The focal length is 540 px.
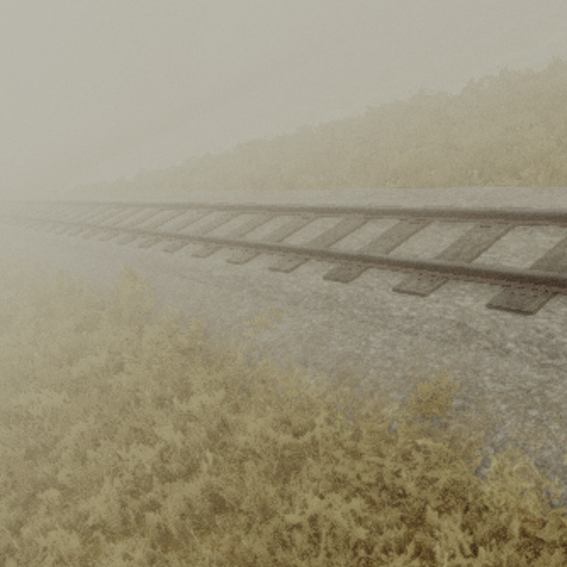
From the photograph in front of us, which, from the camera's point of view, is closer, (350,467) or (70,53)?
(350,467)

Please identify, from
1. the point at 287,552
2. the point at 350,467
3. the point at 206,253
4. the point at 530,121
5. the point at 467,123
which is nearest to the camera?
the point at 287,552

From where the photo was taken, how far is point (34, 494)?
20.6ft

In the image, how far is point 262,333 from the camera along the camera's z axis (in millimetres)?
7616

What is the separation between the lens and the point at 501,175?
36.6ft

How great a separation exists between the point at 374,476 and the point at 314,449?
91cm

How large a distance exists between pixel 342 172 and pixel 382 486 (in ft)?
34.0

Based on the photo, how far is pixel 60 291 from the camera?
37.4 feet

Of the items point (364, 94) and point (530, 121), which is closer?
point (530, 121)

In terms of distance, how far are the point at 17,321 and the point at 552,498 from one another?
33.3ft

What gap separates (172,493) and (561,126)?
36.5ft

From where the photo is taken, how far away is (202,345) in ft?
26.8

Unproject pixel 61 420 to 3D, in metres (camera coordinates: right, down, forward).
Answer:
(-3.23, 1.99, 7.41)

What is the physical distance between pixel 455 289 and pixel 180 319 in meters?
4.26

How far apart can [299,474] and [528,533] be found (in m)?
2.11

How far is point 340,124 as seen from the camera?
1972 centimetres

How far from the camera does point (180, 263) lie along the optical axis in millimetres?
10791

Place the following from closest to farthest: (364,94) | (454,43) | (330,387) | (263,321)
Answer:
(330,387) < (263,321) < (364,94) < (454,43)

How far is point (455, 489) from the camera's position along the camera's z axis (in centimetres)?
478

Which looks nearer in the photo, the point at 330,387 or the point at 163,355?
the point at 330,387

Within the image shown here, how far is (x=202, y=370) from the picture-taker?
23.3 feet
